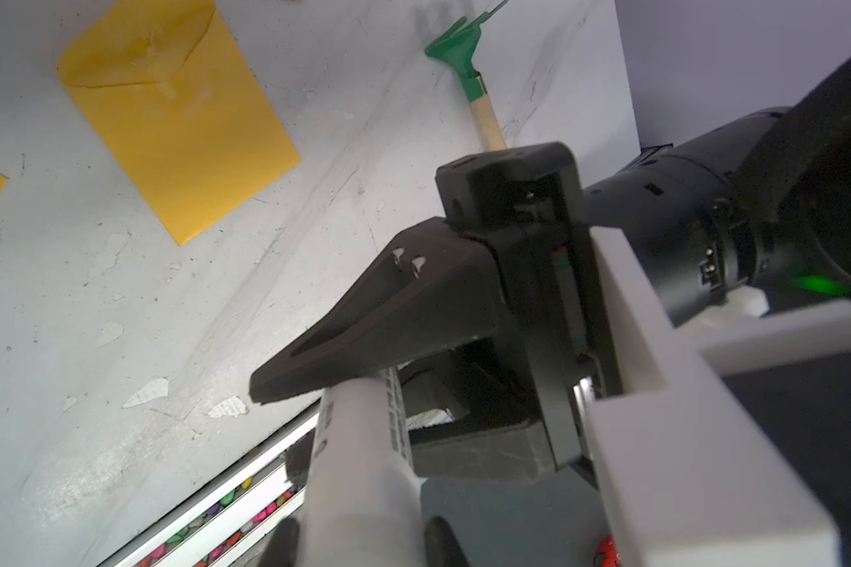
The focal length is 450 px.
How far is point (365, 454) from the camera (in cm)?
9.5
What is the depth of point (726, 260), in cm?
14.2
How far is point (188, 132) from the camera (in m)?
0.31
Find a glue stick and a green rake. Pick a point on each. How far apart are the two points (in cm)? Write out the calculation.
Glue stick: at (360, 450), depth ≈ 9.7 cm
Green rake: at (459, 48), depth ≈ 41.1 cm
Difference across the image ≈ 25.7 cm
Depth difference = 41.1 - 9.7 = 31.4 cm
Straight-line distance = √(difference across the image² + depth difference²) = √(25.7² + 31.4²) = 40.6 cm
